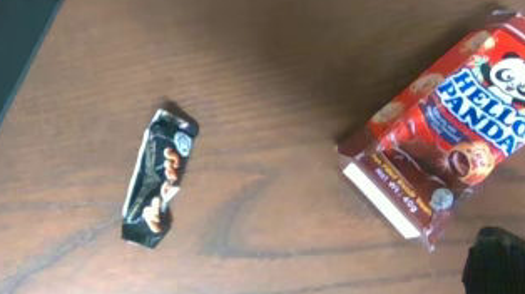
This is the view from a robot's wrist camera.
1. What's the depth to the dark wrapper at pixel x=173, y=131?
The camera is separated from the dark wrapper at pixel x=173, y=131 by 34.1 centimetres.
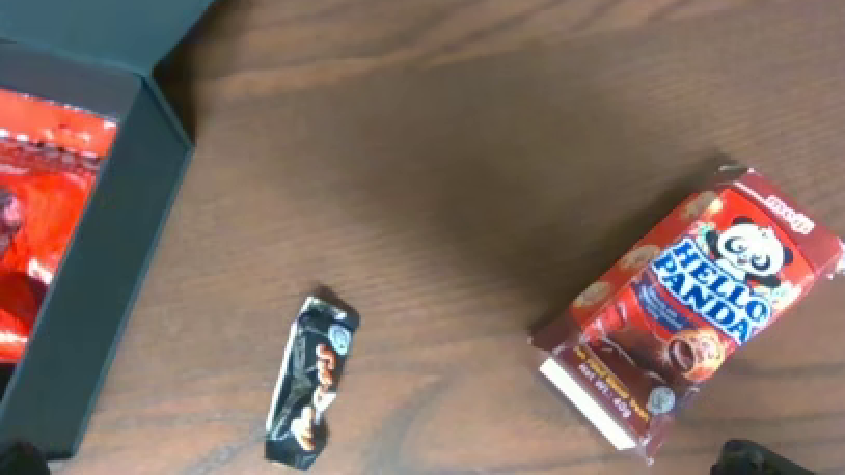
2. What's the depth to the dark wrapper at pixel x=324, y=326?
The camera is separated from the dark wrapper at pixel x=324, y=326 by 33.9 centimetres.
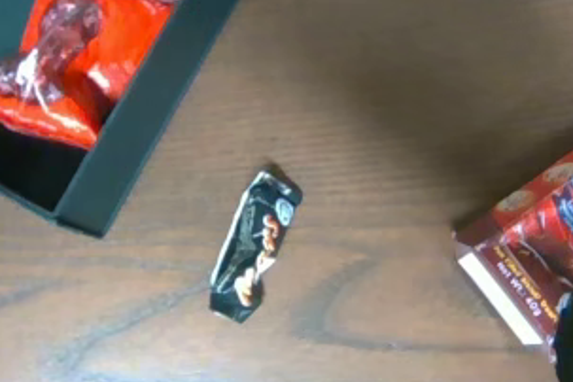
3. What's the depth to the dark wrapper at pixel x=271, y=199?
The camera is separated from the dark wrapper at pixel x=271, y=199 by 34.9 centimetres.
